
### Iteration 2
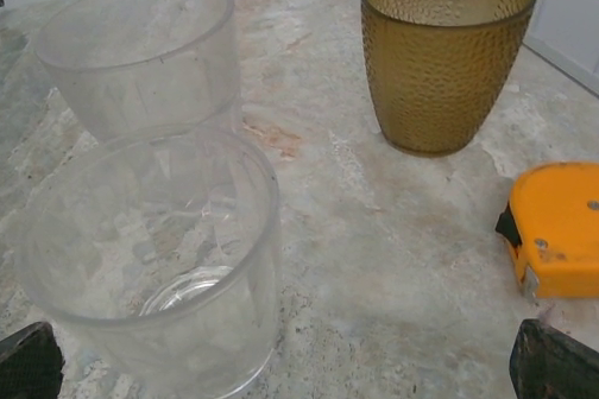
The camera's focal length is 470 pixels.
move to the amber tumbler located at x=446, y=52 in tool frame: 2.6in right; 1.4in up; 4.7in forward

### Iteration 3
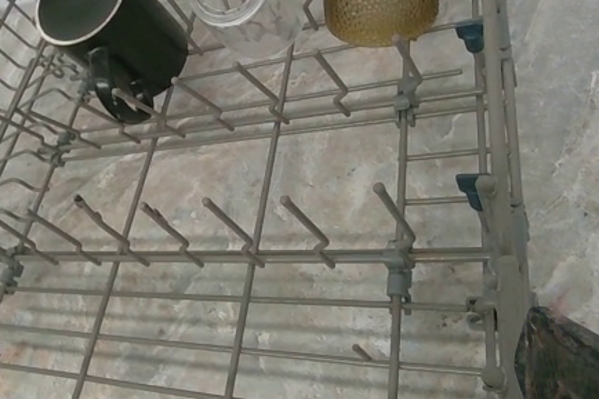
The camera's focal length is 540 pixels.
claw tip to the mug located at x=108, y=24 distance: 12.4in
